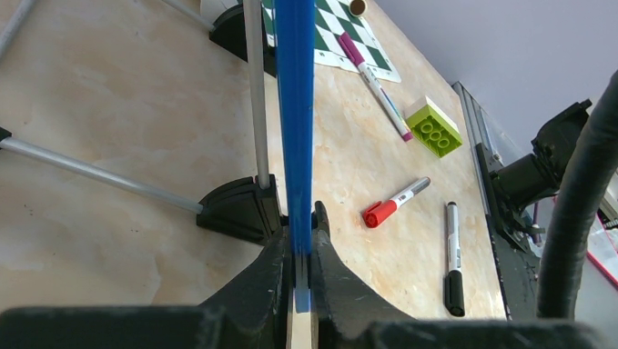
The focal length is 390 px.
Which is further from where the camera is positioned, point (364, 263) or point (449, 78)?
point (449, 78)

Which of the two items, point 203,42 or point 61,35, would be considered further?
point 203,42

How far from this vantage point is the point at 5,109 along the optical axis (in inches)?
5.96

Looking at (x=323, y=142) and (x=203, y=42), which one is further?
(x=323, y=142)

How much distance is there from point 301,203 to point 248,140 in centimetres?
15.7

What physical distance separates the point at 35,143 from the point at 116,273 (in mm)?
61

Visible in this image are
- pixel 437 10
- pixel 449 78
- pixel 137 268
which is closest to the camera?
pixel 137 268

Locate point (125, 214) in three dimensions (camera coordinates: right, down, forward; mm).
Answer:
(-78, 17, 164)

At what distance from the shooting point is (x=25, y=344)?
1.25 inches

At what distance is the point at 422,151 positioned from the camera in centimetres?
45.7

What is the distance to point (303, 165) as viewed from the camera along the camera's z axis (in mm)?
88

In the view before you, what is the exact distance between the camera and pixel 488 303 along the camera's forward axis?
0.368 metres

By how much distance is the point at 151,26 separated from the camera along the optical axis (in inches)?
9.42

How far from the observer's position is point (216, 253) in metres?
0.185

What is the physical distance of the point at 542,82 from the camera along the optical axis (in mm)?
778

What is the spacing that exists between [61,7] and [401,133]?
1.081 feet

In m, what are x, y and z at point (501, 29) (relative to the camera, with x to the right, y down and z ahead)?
(0.352, -0.265, 0.731)

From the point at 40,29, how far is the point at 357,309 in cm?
19.7

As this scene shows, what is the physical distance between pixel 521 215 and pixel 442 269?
29.0cm

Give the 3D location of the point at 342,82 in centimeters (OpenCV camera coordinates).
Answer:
(3.3, -9.2, 40.0)

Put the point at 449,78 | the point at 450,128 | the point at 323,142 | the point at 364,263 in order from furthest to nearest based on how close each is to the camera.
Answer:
1. the point at 449,78
2. the point at 450,128
3. the point at 323,142
4. the point at 364,263

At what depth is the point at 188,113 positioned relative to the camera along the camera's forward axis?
0.730 ft

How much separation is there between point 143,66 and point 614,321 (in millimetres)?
824
